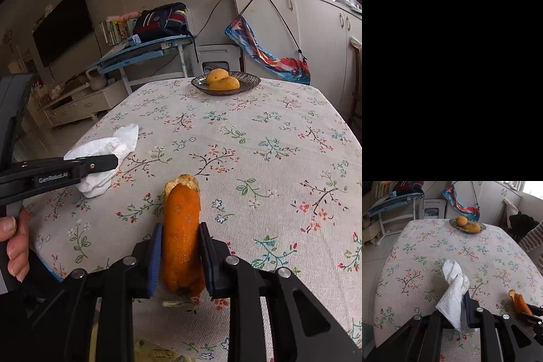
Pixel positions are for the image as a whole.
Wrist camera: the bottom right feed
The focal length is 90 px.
The camera sees the crumpled white paper tissue at 455,290 at a depth of nine centimetres.
The dark chair at 521,224 is farther from the camera than the peel at 518,302 by fifty-six centimetres.
As far as I can tell, the surface at 456,242 is twenty-three centimetres from the camera.
Seen from the camera, the floral tablecloth at 488,253 lies at a depth of twenty-two centimetres.
Measured from the camera, the surface at 444,343 is eight centimetres away.
The distance from the camera to the surface at 470,290 comes out to fourteen centimetres.
